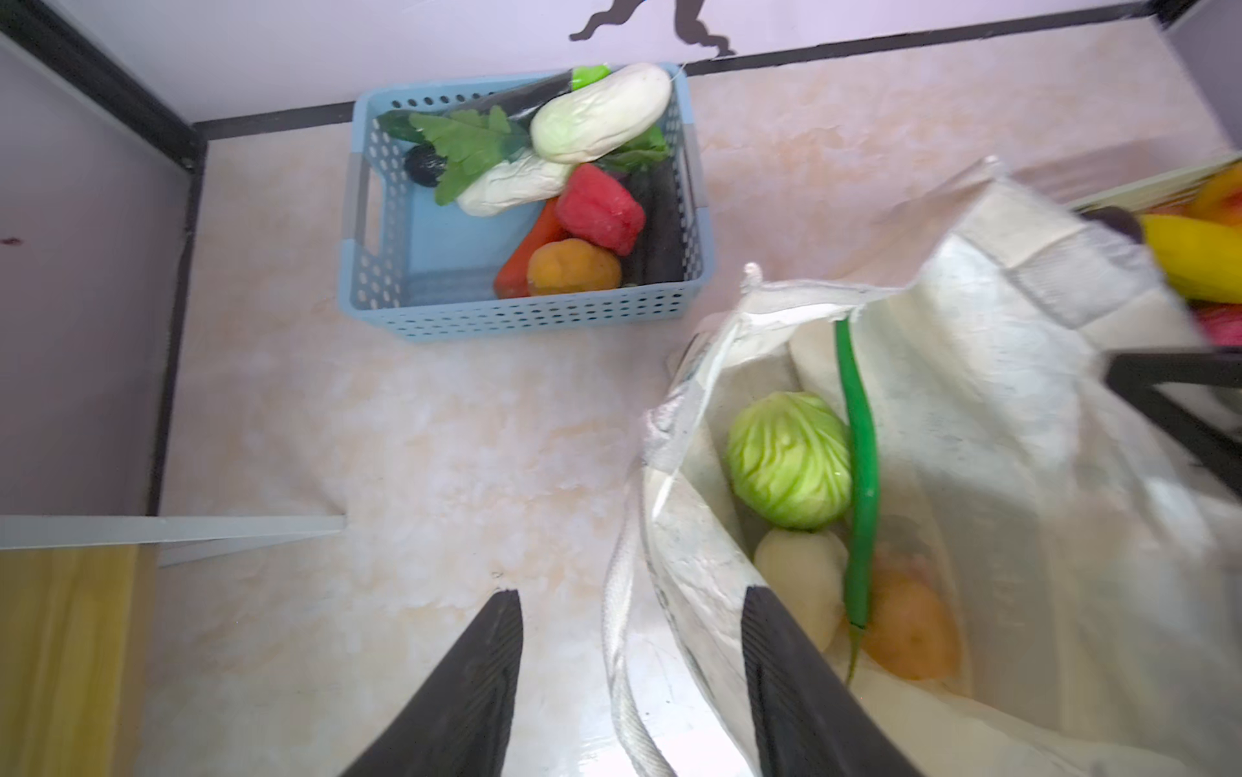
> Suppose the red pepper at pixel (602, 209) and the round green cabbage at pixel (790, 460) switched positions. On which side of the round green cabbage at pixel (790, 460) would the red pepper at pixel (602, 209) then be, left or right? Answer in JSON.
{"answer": "right"}
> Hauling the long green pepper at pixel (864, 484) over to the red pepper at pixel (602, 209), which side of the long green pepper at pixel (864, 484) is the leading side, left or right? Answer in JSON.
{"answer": "left"}
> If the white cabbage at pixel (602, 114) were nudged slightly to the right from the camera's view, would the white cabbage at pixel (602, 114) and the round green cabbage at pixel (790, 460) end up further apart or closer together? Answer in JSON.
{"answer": "closer together"}
